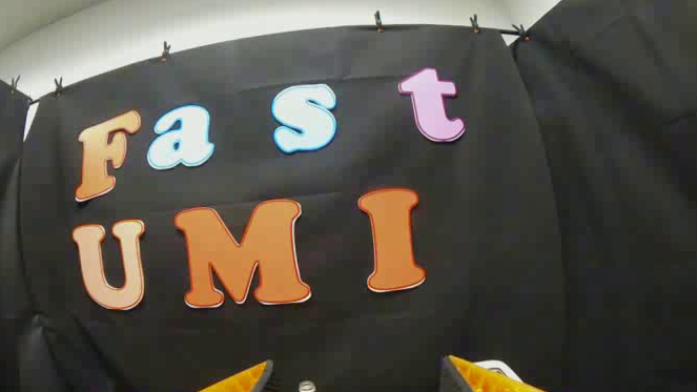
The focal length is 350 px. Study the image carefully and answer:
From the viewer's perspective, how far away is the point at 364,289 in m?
0.83

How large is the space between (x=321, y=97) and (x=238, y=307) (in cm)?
69.8

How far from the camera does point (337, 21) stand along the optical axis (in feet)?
3.93

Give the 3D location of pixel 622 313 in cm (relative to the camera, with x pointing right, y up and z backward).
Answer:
(73.1, -33.9, -61.7)

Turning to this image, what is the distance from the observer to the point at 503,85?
39.66 inches

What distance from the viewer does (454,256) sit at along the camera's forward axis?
2.803ft

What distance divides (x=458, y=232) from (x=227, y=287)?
637mm

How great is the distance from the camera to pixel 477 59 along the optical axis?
3.383ft

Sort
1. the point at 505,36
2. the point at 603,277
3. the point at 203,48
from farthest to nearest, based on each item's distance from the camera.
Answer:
the point at 505,36, the point at 203,48, the point at 603,277

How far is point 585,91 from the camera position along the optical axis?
0.81 meters

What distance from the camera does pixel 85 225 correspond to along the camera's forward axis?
0.81m

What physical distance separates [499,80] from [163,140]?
110.7cm

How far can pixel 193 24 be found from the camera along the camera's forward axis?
1.17m

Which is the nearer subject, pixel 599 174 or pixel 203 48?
pixel 599 174

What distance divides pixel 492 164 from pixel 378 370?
732 mm

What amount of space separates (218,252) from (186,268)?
0.360 ft

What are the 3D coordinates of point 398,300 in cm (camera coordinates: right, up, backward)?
(13.0, -30.3, -82.5)

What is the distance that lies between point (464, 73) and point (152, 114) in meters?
1.01

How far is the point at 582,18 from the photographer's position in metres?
0.75

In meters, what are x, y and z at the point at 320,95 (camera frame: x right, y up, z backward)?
(-0.082, 0.334, -0.940)

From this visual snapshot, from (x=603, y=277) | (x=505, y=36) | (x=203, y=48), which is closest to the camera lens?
(x=603, y=277)

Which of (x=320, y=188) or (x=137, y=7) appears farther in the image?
(x=137, y=7)

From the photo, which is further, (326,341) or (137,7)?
(137,7)
